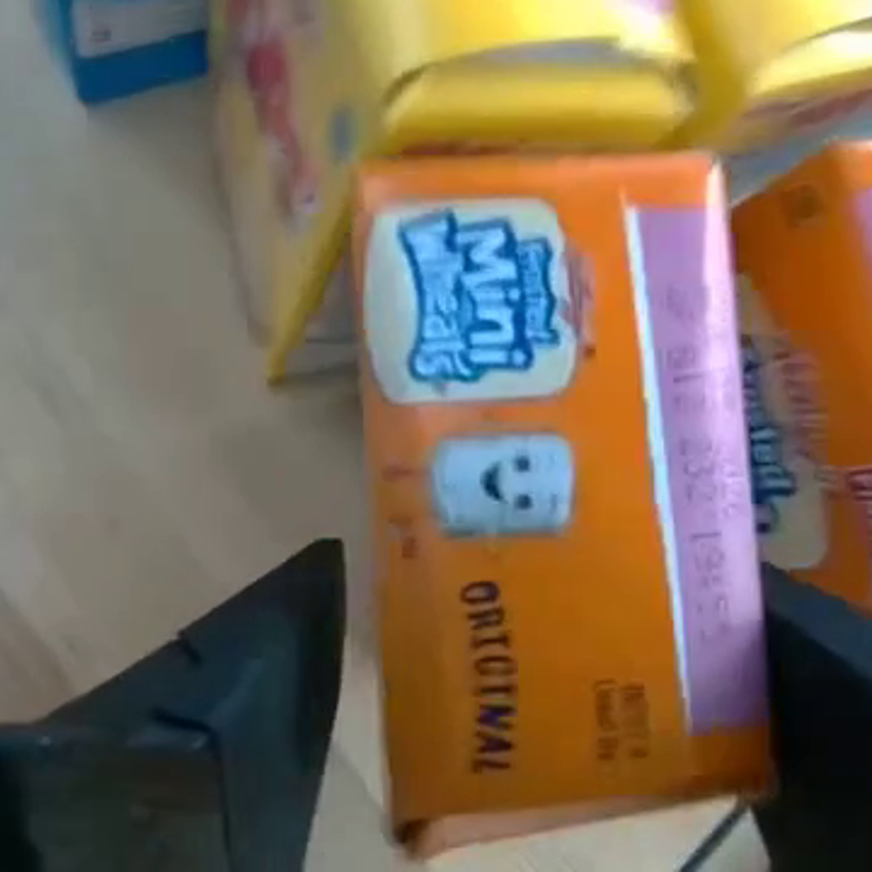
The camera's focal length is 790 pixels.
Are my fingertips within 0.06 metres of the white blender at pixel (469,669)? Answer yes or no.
white blender not visible
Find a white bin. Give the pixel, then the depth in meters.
not in frame
Would the jaws have to travel up or down in the wrist-cam image to be aimed directly at the orange cardboard cereal box at pixel (551,461)?
up
